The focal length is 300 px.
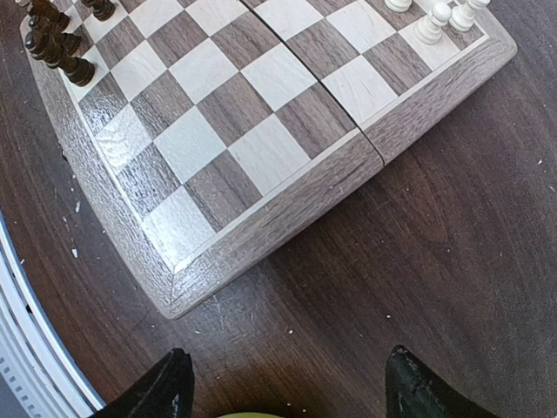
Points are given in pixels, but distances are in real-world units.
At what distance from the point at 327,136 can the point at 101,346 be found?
21.0 cm

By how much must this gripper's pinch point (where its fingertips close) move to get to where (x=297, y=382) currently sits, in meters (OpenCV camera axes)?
(0.008, 0.058, 0.075)

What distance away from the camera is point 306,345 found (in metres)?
0.167

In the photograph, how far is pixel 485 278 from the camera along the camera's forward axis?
0.162 meters

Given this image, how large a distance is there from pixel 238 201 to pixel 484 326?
0.184 m

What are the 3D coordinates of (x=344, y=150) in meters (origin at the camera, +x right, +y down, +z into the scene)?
(0.030, -0.028, 0.141)

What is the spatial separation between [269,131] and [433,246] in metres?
0.118

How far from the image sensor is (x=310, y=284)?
16.7 cm

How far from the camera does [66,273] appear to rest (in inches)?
6.87

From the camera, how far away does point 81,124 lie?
0.149m

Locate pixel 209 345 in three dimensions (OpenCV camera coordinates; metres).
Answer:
(-0.046, 0.087, 0.170)

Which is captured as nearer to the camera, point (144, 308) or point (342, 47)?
point (342, 47)

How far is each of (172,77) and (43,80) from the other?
0.114 metres

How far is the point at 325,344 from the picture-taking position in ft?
0.546

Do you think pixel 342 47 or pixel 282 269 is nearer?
pixel 342 47

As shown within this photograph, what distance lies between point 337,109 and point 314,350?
14.0cm

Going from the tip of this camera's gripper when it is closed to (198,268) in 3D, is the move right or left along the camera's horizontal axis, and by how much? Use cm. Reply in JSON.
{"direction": "left", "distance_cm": 4.4}

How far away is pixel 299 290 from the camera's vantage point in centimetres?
16.7

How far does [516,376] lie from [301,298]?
0.196 m

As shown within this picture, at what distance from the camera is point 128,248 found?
146 mm

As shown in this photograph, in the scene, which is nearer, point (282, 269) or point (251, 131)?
point (251, 131)

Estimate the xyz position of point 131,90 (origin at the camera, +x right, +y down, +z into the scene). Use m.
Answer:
(-0.088, -0.068, 0.147)

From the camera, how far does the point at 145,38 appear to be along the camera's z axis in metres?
0.147

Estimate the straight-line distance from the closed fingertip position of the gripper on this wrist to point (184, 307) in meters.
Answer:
0.075

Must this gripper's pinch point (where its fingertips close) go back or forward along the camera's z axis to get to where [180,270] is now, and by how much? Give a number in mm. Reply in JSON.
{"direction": "forward", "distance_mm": 53}
